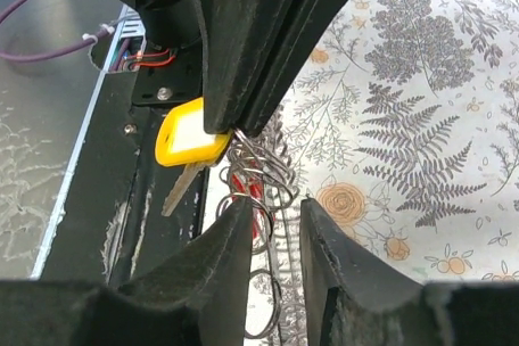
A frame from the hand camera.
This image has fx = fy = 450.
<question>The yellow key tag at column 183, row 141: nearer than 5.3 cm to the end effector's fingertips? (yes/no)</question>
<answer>Yes</answer>
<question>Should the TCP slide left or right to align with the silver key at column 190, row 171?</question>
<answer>Left, no doubt.</answer>
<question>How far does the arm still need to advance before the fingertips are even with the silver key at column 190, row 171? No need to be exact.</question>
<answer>0.01 m along the approach axis.</answer>
